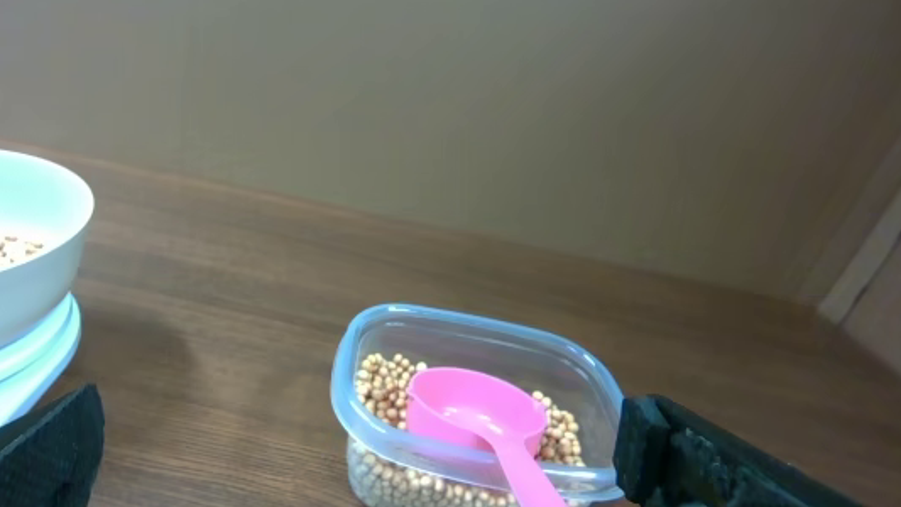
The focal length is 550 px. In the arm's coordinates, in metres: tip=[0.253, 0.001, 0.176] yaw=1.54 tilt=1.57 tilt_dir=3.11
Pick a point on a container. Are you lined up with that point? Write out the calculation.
Container: pixel (577, 359)
Spot straight below the gripper: below the image
Offset right in the image ≈ 0.150 m
Offset up in the image ≈ 0.197 m
Image right, in the arm's axes = (cos(yaw), sin(yaw)) = (cos(1.54), sin(1.54)) = (0.031, 1.000)
Image up, in the arm's axes = (-sin(yaw), cos(yaw)) = (-1.000, 0.031)
Move = offset right * image right + offset up * image up = 0.150 * (0.031, 1.000) + 0.197 * (-1.000, 0.031) = (-0.192, 0.156) m
Goal = tip + move = (0.253, 0.001) + (-0.192, 0.156) = (0.061, 0.157) m
Length of the move = sqrt((-0.192)^2 + 0.156^2) = 0.247 m
Lined up (within 0.02 m)? 0.247 >= 0.02, so no
